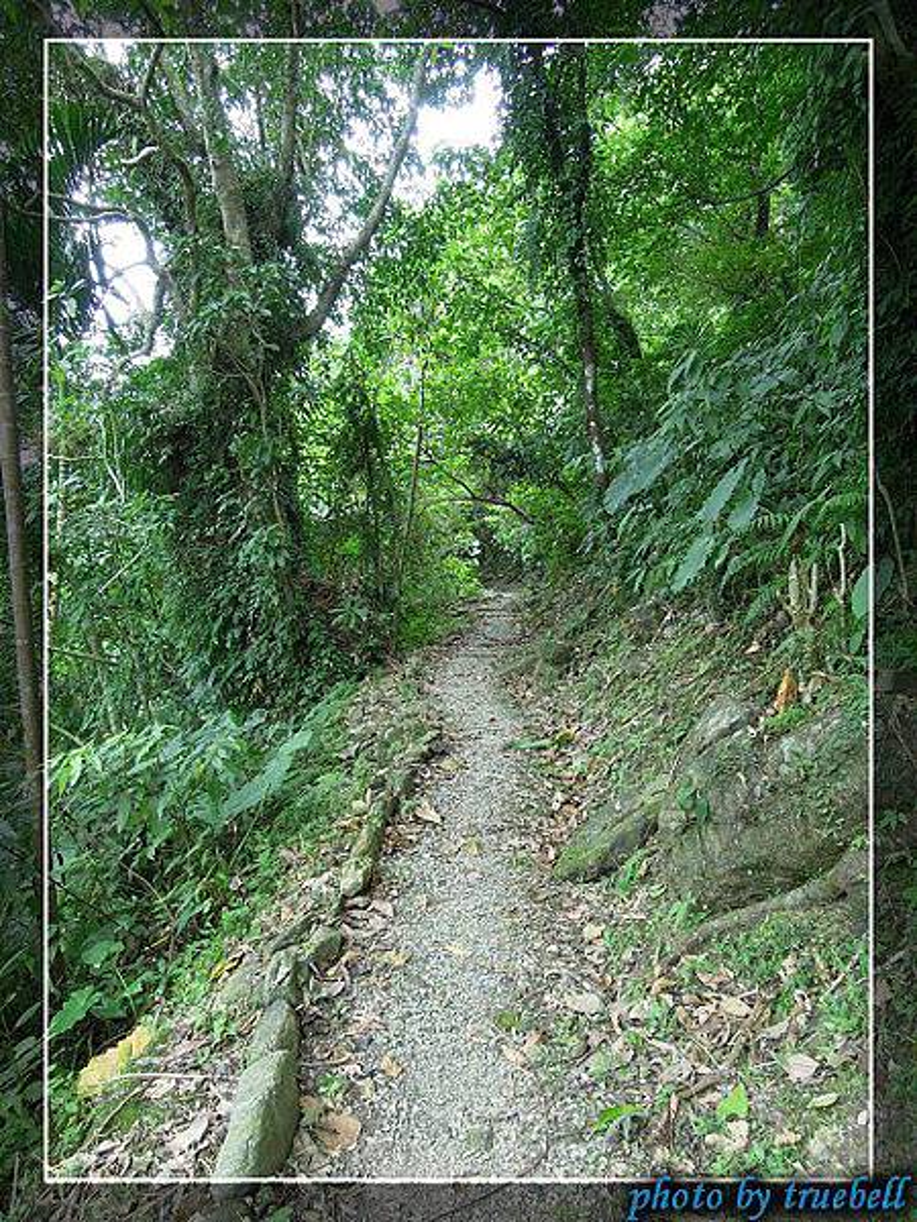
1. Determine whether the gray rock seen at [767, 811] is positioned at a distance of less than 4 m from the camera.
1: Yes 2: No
1
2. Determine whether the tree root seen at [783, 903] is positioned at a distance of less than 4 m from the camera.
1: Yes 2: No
1
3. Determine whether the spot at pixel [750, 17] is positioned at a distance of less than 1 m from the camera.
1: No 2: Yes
1
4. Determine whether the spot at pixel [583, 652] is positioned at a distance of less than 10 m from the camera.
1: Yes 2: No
1
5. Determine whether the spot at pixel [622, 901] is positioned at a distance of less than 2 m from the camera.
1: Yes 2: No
2
